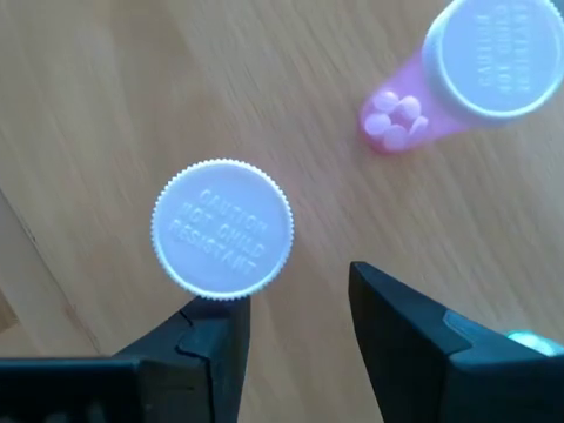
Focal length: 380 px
The lateral shift required before the jaws line up with the pink white-capped bottle at (485, 71) is 3 centimetres to the right.
From the end effector fingertips to the white cap at (221, 215) it is 5 centimetres.
Looking through the wrist camera, the vertical separation between the gripper's forward line and the pink white-capped bottle at (485, 71) is 6 centimetres up.
